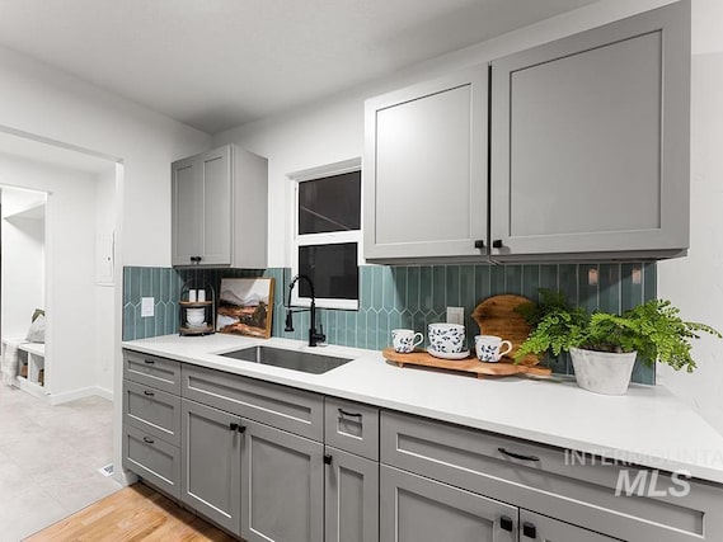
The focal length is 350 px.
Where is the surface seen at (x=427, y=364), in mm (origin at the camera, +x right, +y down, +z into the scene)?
(296, 428, 1593)

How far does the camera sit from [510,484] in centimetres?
105

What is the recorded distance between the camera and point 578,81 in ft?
4.21

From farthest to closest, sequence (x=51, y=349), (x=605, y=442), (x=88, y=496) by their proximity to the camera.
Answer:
(x=51, y=349) > (x=88, y=496) > (x=605, y=442)

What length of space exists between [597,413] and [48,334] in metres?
4.63

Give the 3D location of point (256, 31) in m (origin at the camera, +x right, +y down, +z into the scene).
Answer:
(-0.52, -1.17, 1.65)

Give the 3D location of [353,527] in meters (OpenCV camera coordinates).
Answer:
(-0.03, 0.98, 1.32)

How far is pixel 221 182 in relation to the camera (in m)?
2.28

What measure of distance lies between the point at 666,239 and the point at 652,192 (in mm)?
159

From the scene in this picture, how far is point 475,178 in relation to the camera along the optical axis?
146cm

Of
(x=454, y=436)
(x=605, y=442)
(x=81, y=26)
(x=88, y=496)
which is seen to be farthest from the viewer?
(x=88, y=496)

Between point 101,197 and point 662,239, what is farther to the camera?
point 101,197

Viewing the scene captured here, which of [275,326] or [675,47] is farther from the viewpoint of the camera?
[275,326]

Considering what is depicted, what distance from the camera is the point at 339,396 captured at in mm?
1328

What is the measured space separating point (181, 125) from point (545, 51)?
2.46 metres

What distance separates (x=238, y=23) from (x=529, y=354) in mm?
1999

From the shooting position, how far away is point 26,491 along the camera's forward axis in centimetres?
204

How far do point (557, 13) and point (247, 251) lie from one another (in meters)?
2.09

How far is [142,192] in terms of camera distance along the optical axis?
235cm

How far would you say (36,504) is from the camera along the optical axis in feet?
6.32

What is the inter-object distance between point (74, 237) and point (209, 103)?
8.55 ft

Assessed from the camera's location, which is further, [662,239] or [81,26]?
[81,26]

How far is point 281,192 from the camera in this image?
2.46 meters
